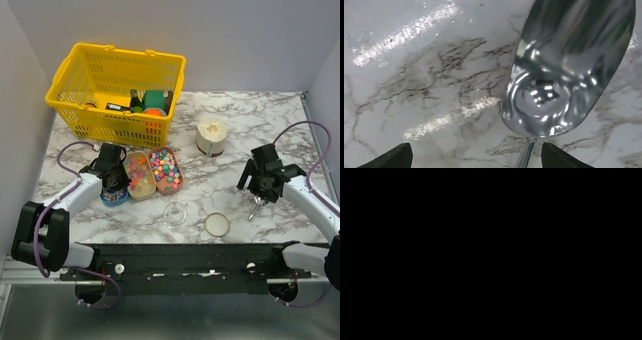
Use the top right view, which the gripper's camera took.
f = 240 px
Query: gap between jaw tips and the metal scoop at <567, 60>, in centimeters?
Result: 7
